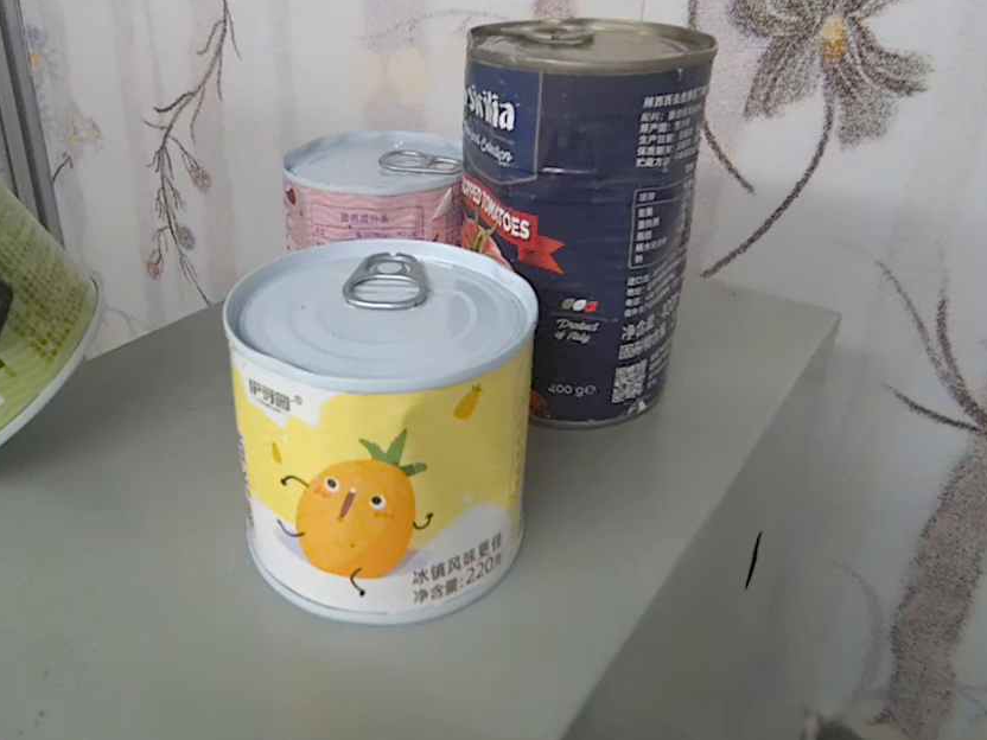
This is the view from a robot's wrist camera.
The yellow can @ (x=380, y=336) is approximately 2.6 inches in width.
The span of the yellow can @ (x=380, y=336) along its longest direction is 3.7 inches.
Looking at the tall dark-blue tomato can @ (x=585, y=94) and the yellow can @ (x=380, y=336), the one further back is the tall dark-blue tomato can.
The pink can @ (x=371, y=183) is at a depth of 11.0 inches.
